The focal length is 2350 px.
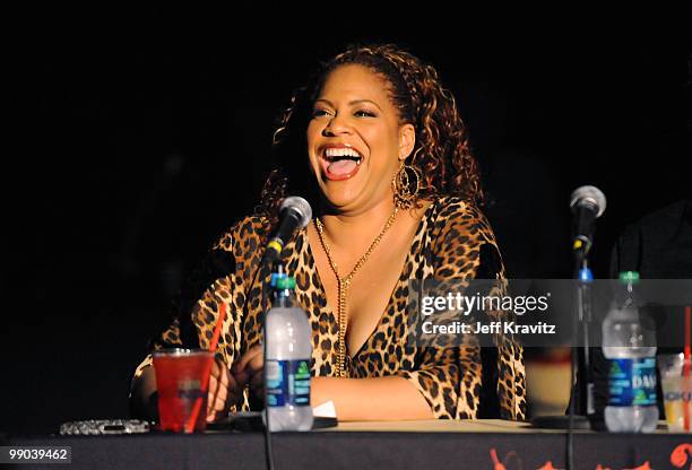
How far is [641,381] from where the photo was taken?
13.3ft

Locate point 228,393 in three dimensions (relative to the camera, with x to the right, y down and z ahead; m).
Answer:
(-0.24, 0.33, 4.83)

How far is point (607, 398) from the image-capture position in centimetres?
411

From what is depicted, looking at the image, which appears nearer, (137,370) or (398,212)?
(137,370)

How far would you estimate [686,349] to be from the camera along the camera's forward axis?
422 cm

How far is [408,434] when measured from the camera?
397cm

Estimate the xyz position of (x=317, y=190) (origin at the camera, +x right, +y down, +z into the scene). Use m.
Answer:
(-0.08, -0.12, 6.47)

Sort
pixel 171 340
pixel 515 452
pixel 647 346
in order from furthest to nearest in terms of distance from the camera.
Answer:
pixel 171 340 > pixel 647 346 > pixel 515 452

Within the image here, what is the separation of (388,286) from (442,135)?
66 centimetres

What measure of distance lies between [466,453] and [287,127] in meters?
2.94

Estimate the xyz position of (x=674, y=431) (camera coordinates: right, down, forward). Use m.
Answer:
(0.57, 0.34, 4.10)

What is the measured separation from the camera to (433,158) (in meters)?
6.45

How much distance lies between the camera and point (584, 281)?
4078mm

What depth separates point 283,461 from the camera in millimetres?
3973

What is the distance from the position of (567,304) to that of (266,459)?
7.69 feet

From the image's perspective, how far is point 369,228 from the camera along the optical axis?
6309 mm

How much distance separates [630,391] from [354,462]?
1.62ft

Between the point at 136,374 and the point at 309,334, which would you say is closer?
the point at 309,334

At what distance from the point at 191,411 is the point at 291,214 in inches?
16.2

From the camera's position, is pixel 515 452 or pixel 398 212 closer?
pixel 515 452

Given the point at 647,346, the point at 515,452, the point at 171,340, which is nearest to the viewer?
the point at 515,452

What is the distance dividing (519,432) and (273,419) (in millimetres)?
443

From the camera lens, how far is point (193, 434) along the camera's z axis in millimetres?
4031
